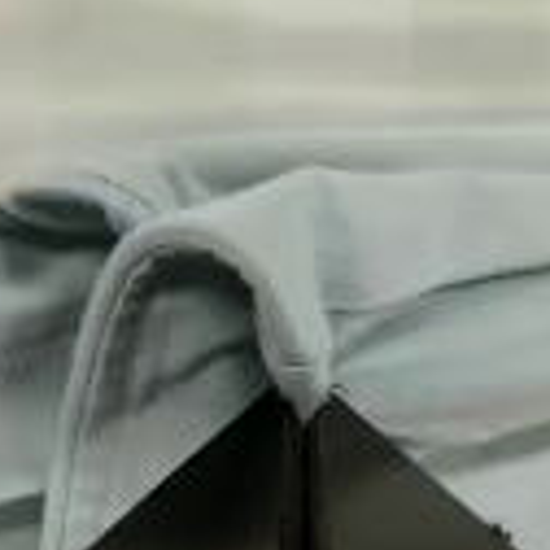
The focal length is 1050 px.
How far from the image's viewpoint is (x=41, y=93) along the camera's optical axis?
183 millimetres

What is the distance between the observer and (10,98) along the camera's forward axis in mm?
181

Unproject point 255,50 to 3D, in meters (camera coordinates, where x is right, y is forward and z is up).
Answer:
(-0.004, 0.203, 0.044)

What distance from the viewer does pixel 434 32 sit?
22.5cm

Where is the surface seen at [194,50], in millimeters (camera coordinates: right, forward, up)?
(-15, 197, 42)

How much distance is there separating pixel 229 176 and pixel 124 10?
0.04 m

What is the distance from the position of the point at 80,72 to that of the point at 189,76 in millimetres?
21

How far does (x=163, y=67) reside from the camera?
194 mm

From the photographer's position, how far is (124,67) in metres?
0.19

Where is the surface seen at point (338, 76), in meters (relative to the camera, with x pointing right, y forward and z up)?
(0.013, 0.213, 0.041)

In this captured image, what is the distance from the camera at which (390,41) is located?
0.721 ft

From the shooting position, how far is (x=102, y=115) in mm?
189

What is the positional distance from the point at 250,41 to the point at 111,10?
2.9 centimetres

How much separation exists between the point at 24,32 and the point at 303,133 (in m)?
0.06

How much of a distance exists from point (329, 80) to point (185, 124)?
0.03 m

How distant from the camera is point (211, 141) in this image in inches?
7.87

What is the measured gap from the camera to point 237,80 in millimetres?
202
